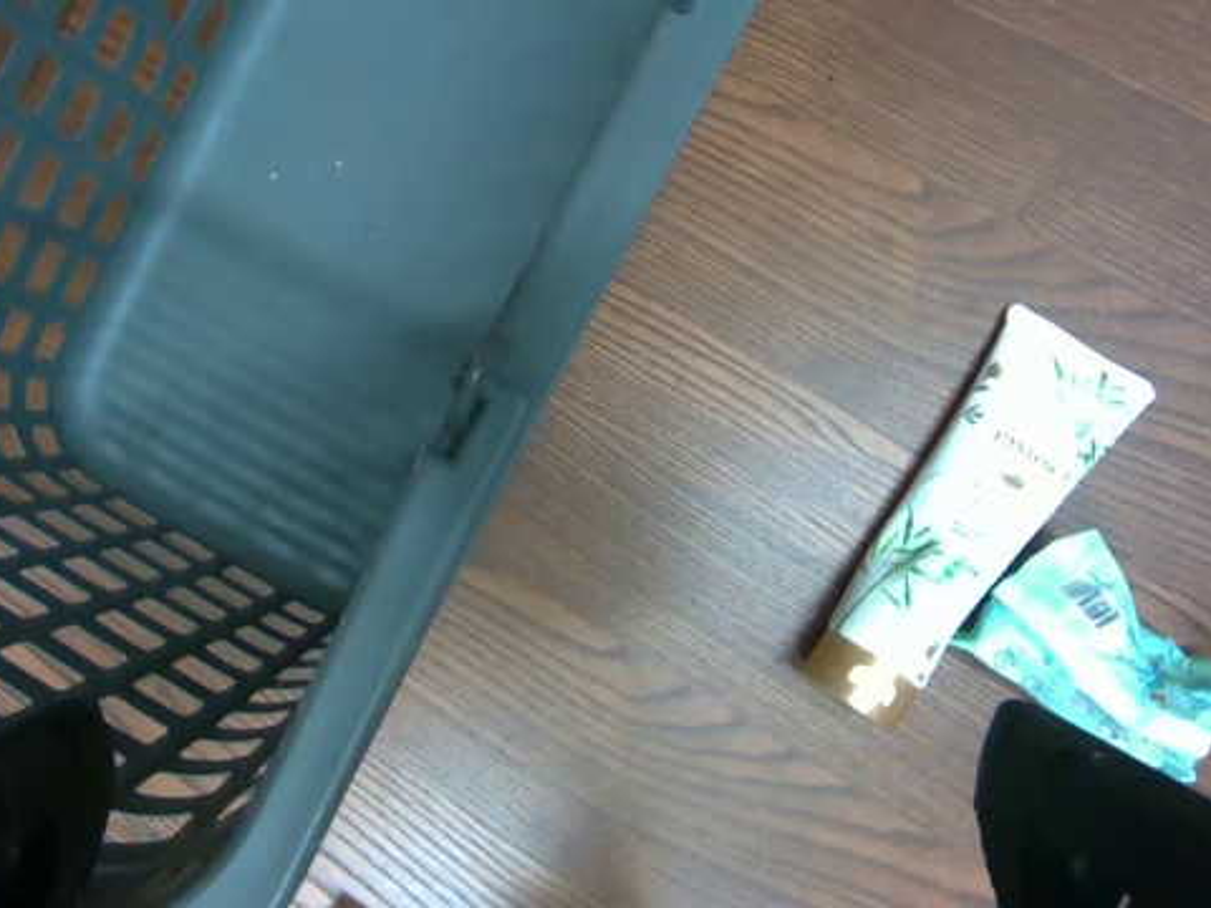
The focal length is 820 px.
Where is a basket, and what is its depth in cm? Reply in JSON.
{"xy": [172, 253], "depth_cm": 46.3}
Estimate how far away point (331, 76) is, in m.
0.455
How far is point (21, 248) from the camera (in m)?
0.387
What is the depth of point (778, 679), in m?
0.420
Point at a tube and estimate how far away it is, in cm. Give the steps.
Location: (1053, 402)
Edge pixels: (861, 713), (1084, 347)
Apparent size = sqrt((1084 - 861)^2 + (713 - 347)^2) = 429 px
True size: about 21.2 cm
Depth = focal length * true size / apparent size = 820 * 21.2 / 429 = 40.5 cm
